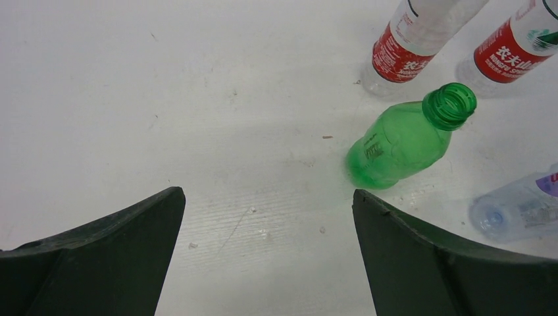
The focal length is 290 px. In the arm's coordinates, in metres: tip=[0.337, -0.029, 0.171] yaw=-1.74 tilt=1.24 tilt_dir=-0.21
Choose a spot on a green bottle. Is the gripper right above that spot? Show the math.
Green bottle: at (403, 143)
Where the gripper would land: (256, 230)
Offset right in the picture ≈ 0.108 m
Offset up in the picture ≈ 0.055 m
Picture right, in the arm's axes = (cos(yaw), sin(yaw)) = (cos(-1.74), sin(-1.74)) = (-0.168, -0.986)
Picture up, in the arm's axes = (-sin(yaw), cos(yaw)) = (0.986, -0.168)
Move = offset right × picture right + offset up × picture up = 0.108 × (-0.168, -0.986) + 0.055 × (0.986, -0.168) = (0.036, -0.116) m
Goal = tip + move = (0.337, -0.029) + (0.036, -0.116) = (0.373, -0.145) m
Length of the move = √(0.036² + (-0.116)²) = 0.121 m
Lined up (within 0.02 m)? 0.121 ≥ 0.02, so no
